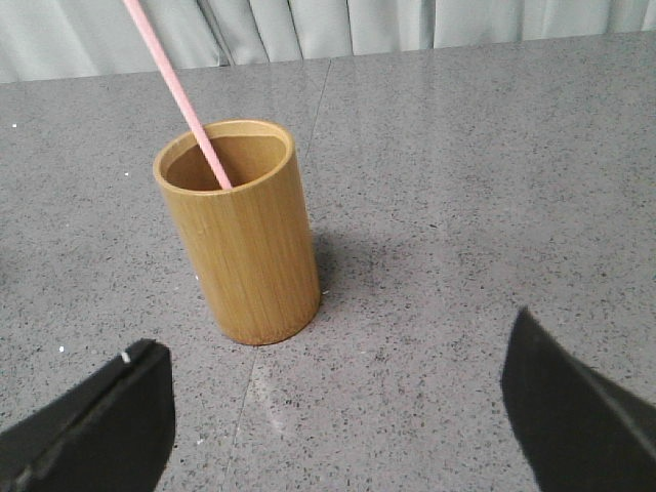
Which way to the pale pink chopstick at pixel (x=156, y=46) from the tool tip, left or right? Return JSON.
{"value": "left"}

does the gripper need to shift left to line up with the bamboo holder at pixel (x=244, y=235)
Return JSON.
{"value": true}

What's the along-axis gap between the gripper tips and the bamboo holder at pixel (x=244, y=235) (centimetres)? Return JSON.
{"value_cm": 16.6}

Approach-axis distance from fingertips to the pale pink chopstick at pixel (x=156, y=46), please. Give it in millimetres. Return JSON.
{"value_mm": 215}

